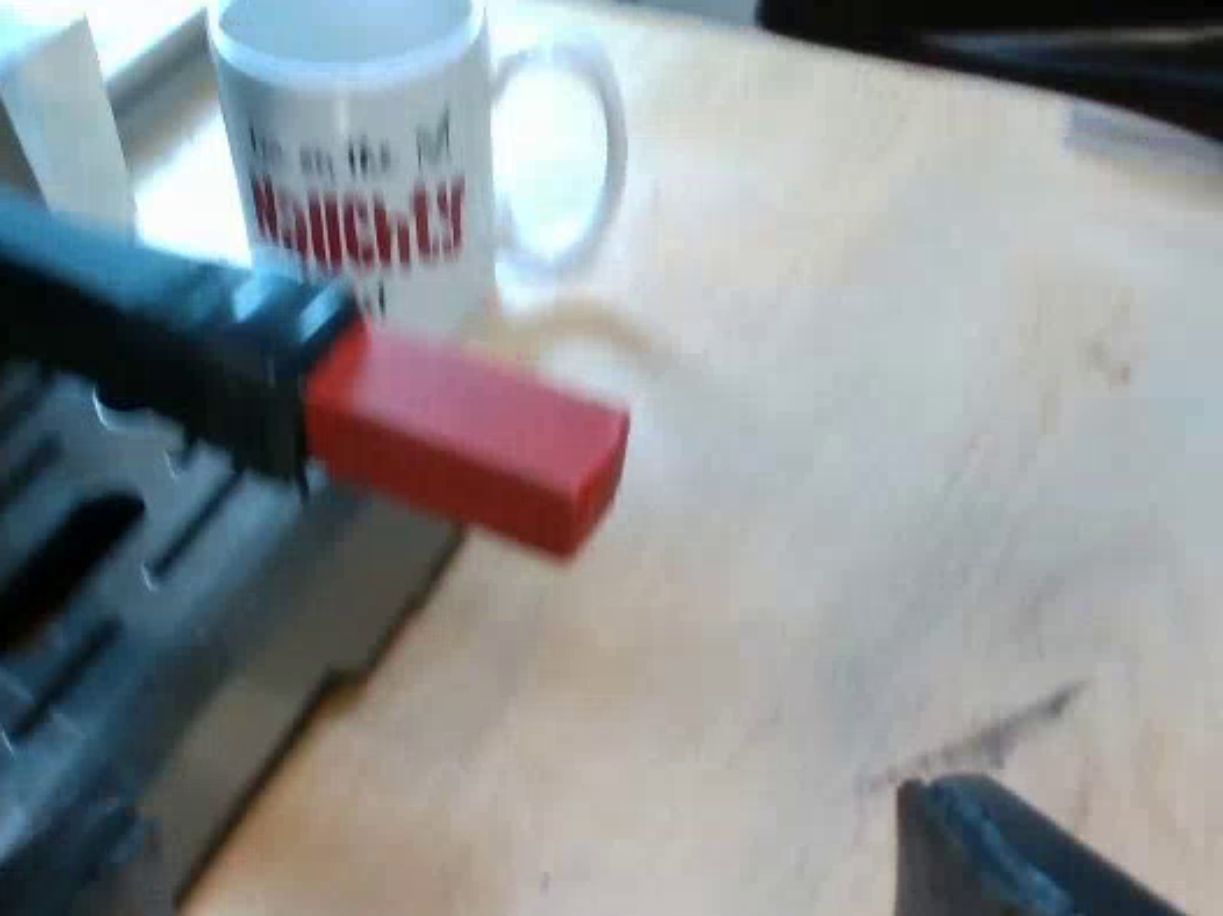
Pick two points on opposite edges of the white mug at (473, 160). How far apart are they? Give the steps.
True size ≈ 12.1 cm
Edges: (235, 160), (624, 160)
Size in the image = 624 - 235 = 389 px
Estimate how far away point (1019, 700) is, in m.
0.361
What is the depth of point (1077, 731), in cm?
35.4
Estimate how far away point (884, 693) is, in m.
0.363
